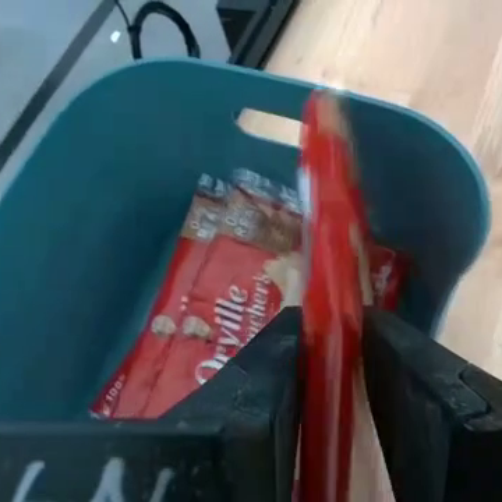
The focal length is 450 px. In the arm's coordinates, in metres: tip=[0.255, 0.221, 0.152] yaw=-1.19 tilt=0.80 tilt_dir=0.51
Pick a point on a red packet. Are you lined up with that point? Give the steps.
Red packet: pixel (333, 346)
Spot straight below the gripper: (351, 410)
Offset right in the image ≈ 0.000 m
Offset up in the image ≈ -0.008 m, ignoring height (the point only appears above the landing spot because of the viewpoint)
Image right, in the arm's axes = (cos(yaw), sin(yaw)) = (cos(-1.19), sin(-1.19)) = (0.372, -0.928)
Image up, in the arm's axes = (-sin(yaw), cos(yaw)) = (0.928, 0.372)
Move = offset right · image right + offset up · image up = 0.000 · (0.372, -0.928) + (-0.008) · (0.928, 0.372) = (-0.007, -0.003) m
New position = tip + move = (0.255, 0.221) + (-0.007, -0.003) = (0.248, 0.218) m
Length of the move = √((-0.007)² + (-0.003)²) = 0.008 m
Lined up (within 0.02 m)? 0.008 < 0.02, so yes
